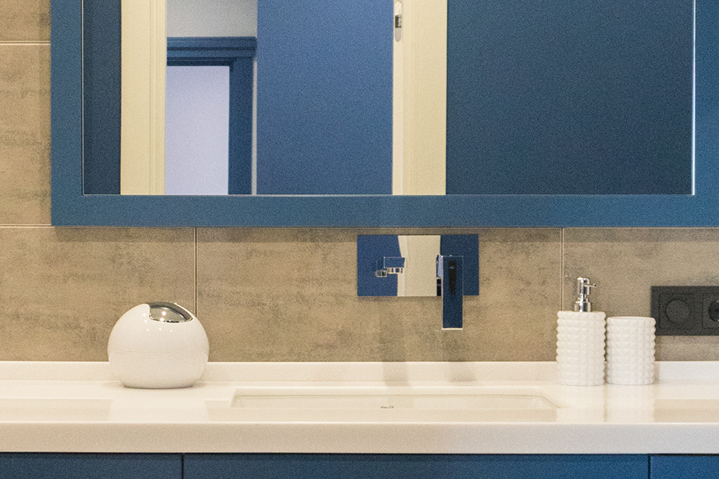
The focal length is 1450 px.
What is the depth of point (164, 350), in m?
2.19
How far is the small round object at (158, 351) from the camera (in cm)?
226.0
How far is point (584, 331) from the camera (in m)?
2.24
